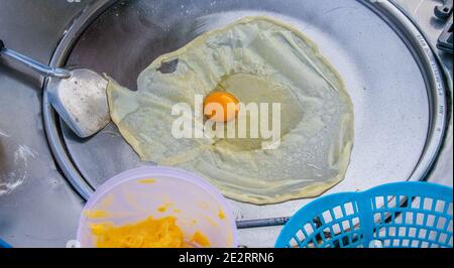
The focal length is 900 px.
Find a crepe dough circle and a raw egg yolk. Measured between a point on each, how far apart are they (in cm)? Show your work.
Crepe dough circle: at (248, 79), depth ≈ 110.8 cm
Raw egg yolk: at (221, 104), depth ≈ 108.7 cm
Difference across the image ≈ 4.6 cm
Depth difference = 110.8 − 108.7 = 2.1 cm
Total distance = √(difference across the image² + depth difference²) = √(4.6² + 2.1²) = 5.1 cm
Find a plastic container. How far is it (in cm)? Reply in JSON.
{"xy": [160, 203], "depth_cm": 96.0}
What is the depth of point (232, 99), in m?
1.092
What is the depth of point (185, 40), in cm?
113.7
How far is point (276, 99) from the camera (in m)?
1.093
